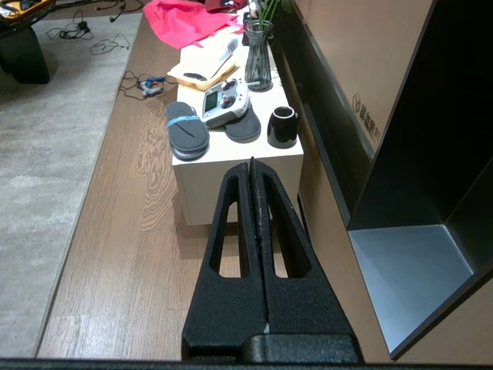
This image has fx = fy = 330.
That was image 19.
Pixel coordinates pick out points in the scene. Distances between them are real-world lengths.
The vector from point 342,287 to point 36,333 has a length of 37 in.
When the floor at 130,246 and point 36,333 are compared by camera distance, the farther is the floor at 130,246.
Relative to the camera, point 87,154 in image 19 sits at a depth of 61 in.
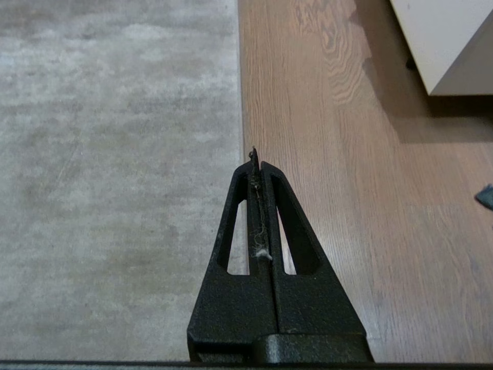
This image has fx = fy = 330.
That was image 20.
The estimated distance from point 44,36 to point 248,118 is 29 in.
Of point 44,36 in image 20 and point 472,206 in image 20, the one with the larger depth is point 44,36 in image 20.
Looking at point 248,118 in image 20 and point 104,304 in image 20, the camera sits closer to point 104,304 in image 20.
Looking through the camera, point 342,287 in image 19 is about 35 in away.
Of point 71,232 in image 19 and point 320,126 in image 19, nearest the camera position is point 320,126 in image 19.
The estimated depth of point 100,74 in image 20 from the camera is 39 in.
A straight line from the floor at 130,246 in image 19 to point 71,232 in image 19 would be 10 in long.
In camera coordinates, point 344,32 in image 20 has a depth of 44 in.
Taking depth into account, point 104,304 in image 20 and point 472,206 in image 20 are 35 in apart.
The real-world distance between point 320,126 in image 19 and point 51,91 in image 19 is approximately 68 in.
